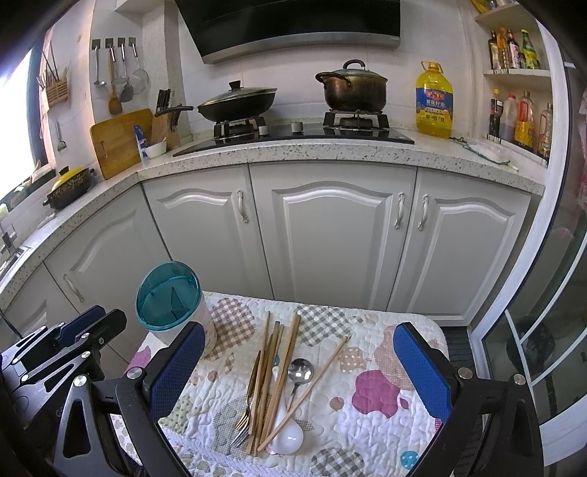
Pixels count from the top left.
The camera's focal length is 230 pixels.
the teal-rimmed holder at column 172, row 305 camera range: 0.350 m.
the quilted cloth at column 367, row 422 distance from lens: 0.253 m.
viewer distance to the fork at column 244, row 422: 0.266 m.
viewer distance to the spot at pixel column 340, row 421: 0.261 m.
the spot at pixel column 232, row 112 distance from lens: 0.670 m.
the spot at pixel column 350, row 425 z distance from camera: 0.254 m.
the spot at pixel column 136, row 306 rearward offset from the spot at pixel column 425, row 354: 0.222 m.
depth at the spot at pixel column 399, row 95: 0.725 m.
